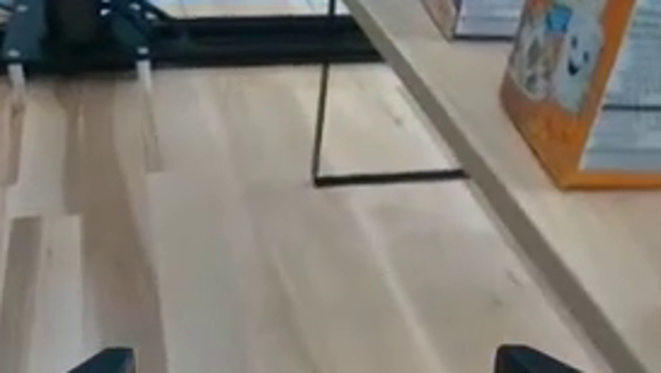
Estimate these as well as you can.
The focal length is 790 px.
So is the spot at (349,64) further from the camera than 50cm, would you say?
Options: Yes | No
Yes
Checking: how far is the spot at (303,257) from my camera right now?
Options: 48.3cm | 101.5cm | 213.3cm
48.3cm
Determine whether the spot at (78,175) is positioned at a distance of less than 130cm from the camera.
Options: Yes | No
Yes
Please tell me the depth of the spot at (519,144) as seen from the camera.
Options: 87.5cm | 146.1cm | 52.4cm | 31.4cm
31.4cm
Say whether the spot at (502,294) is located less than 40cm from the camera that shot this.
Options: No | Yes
No
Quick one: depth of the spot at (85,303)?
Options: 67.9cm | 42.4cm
42.4cm
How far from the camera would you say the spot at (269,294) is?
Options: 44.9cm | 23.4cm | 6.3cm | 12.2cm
44.9cm
